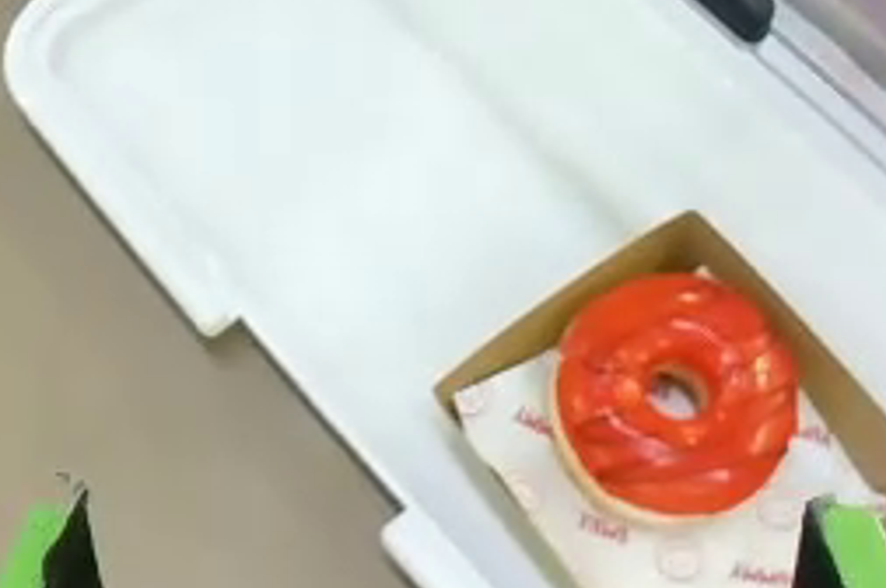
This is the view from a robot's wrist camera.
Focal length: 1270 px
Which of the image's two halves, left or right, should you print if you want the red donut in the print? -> right
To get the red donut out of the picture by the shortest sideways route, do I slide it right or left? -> right
